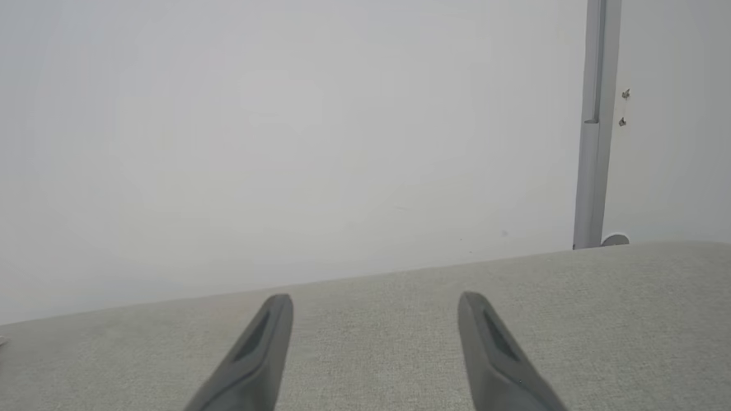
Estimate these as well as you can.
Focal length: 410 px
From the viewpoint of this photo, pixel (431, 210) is 61 centimetres away.
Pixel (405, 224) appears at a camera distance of 62 centimetres.
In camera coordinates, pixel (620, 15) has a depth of 54 centimetres.
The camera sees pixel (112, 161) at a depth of 59 centimetres.
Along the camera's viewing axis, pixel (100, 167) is 59 centimetres out.
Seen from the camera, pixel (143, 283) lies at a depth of 66 centimetres.
